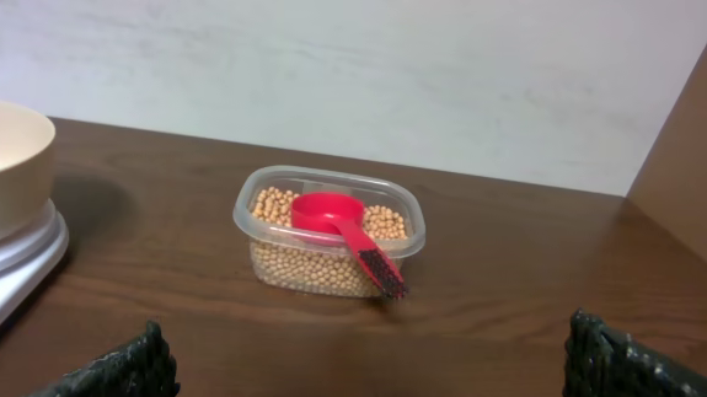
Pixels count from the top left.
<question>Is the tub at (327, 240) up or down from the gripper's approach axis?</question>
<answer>down</answer>
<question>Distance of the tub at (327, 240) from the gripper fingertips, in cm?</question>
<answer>20.9</answer>
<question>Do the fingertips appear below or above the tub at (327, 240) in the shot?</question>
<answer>below</answer>
